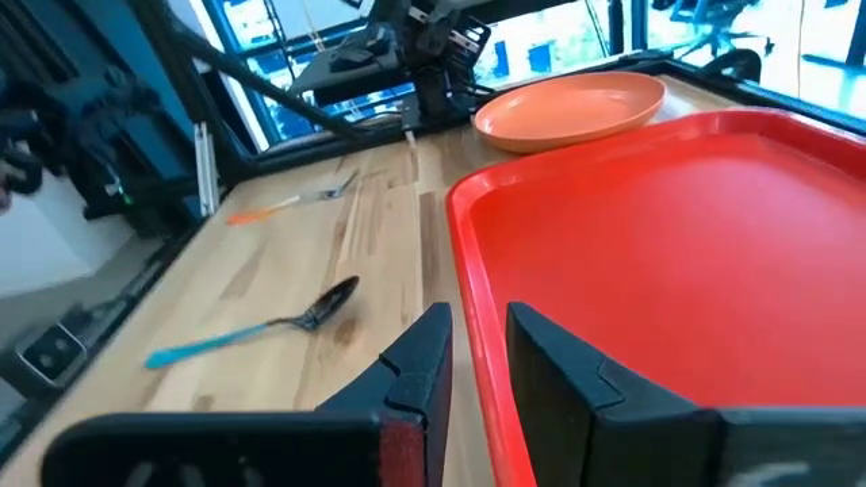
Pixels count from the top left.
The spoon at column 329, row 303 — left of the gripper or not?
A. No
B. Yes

B

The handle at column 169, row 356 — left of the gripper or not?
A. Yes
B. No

A

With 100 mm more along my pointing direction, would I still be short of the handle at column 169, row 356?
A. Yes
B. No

A

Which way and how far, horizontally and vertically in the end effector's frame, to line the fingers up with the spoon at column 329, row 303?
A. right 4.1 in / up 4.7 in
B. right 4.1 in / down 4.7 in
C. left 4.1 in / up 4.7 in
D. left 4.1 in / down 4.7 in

D

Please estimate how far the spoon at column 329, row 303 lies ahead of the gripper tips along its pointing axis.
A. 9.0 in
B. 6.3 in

A

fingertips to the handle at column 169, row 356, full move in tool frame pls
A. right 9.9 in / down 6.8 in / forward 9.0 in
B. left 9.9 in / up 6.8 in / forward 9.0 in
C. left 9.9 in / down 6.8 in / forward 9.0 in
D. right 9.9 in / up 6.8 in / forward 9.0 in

C

